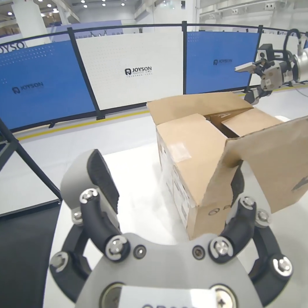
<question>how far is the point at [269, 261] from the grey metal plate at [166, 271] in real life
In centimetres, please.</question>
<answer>5 cm</answer>
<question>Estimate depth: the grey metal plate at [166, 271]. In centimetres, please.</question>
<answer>5 cm</answer>
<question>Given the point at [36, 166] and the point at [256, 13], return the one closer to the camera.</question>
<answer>the point at [36, 166]</answer>
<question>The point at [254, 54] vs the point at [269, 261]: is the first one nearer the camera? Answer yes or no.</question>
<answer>no</answer>
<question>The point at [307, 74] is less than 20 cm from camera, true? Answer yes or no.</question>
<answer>no</answer>
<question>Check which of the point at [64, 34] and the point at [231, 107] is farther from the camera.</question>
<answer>the point at [64, 34]</answer>
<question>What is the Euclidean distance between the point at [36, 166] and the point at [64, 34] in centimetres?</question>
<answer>214 cm</answer>
